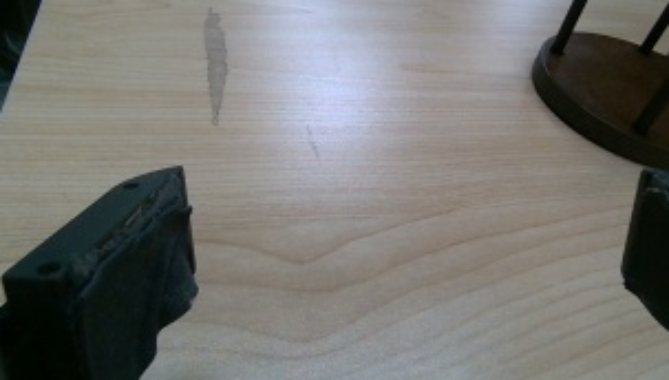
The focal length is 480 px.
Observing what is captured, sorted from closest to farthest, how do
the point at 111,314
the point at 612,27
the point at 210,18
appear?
the point at 111,314 < the point at 210,18 < the point at 612,27

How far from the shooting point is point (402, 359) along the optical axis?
0.424ft

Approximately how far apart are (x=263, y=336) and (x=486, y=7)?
0.264 meters

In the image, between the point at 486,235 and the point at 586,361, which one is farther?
the point at 486,235

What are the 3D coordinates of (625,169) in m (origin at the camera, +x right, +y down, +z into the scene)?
(0.129, -0.009, 0.204)

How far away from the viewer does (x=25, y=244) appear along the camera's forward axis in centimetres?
13.9

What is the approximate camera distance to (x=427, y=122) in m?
0.206

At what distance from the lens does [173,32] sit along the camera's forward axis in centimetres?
22.6

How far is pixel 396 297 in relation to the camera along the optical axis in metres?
0.143

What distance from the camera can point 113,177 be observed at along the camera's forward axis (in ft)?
0.525

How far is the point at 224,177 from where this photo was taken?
0.166 meters

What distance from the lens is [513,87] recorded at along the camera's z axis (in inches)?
9.41

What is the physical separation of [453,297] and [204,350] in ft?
0.240

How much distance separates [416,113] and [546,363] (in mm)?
115

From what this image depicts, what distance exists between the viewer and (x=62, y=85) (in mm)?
188

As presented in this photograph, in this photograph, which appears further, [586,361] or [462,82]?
[462,82]

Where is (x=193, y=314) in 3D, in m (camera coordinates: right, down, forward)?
(-0.037, 0.033, 0.130)

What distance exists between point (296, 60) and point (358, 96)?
3.6 centimetres

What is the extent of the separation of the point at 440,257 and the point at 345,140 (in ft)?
0.203

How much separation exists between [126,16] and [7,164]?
0.103 m

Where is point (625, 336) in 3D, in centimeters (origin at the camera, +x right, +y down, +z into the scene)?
(9.0, 4.5, 14.3)

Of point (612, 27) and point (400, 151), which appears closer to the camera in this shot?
point (400, 151)

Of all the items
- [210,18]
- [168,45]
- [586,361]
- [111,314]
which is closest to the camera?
[111,314]
